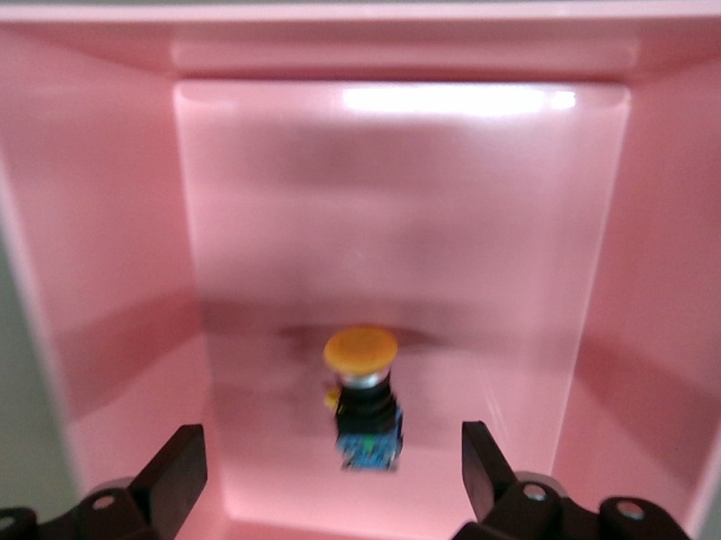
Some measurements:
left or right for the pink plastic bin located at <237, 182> left
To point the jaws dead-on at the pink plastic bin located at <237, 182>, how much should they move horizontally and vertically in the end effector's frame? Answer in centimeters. 5.5 cm left / 9.8 cm up
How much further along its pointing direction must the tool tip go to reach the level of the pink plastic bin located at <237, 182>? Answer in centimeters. roughly 7.7 cm
